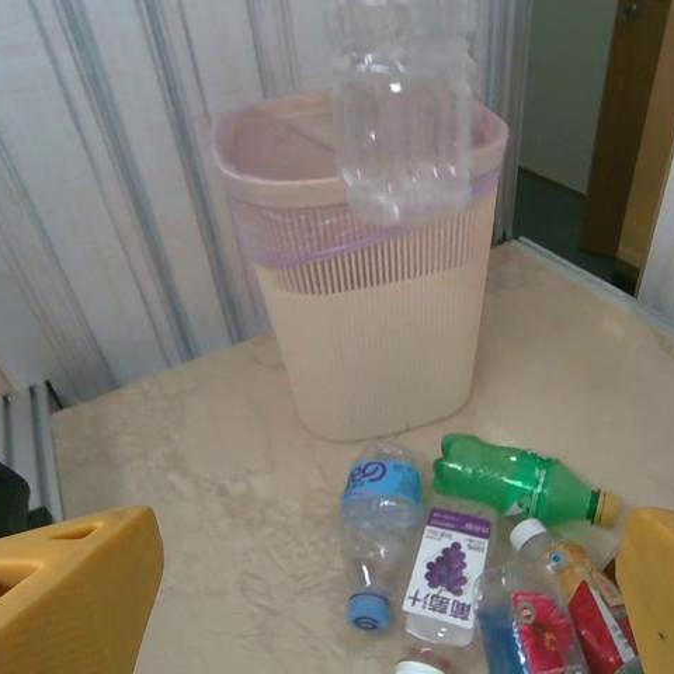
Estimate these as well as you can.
1. If a tape measure were stretched from the bottle located at 381,499 to the white cap located at 527,530, which way would it unroll in the image, right or left?
Right
2. Asked to hand over the right-hand one of the two as seen in the picture, which would you give, the bottle located at 381,499 or the white cap located at 527,530?
The white cap
